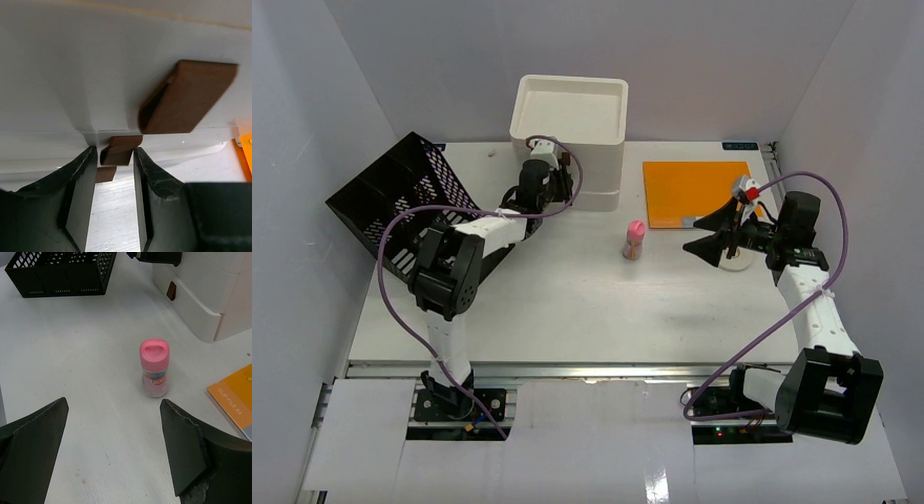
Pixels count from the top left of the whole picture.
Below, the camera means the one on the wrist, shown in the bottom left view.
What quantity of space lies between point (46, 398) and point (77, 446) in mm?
124

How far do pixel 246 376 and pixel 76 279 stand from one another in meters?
0.450

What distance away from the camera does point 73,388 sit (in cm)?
41.5

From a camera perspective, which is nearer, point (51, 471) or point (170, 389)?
point (51, 471)

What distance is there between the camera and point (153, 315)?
19.21 inches

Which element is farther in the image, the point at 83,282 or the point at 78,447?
the point at 83,282

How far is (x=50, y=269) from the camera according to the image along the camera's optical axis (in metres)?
0.503

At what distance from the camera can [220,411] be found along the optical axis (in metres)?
0.351

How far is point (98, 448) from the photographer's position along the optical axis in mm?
347

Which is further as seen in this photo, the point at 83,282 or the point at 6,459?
the point at 83,282

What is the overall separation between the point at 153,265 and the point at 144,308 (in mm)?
110

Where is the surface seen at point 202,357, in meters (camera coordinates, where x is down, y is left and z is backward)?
(-0.041, -0.151, -0.411)

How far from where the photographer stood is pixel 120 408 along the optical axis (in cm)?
37.9

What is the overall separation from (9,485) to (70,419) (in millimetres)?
317

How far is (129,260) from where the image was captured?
2.028 feet

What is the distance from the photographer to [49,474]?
4.49 inches

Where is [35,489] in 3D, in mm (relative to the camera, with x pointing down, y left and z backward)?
(53, 43, -95)
